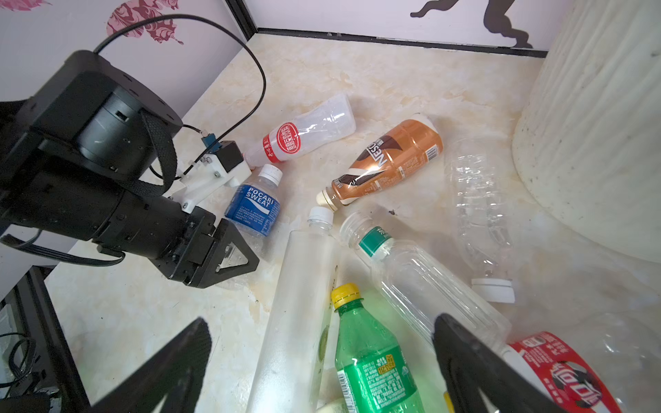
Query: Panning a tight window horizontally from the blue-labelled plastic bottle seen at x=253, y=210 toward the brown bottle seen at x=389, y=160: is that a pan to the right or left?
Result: Right
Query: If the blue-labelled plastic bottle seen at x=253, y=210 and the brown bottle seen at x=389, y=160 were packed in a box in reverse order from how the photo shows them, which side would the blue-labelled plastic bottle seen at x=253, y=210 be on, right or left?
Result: Right
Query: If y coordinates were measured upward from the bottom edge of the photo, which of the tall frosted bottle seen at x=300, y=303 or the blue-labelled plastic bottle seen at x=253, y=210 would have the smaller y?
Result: The tall frosted bottle
